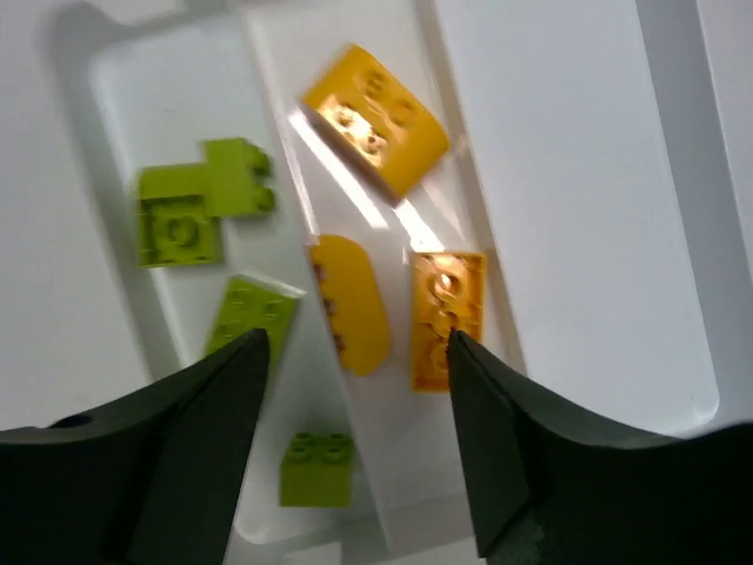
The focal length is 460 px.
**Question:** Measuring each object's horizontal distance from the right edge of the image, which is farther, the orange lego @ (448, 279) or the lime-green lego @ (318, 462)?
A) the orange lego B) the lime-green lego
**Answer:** B)

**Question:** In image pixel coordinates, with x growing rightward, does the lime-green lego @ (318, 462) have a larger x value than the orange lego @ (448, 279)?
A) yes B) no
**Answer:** B)

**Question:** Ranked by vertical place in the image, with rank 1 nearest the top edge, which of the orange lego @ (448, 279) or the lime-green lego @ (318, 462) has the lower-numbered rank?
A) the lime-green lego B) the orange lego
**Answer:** B)

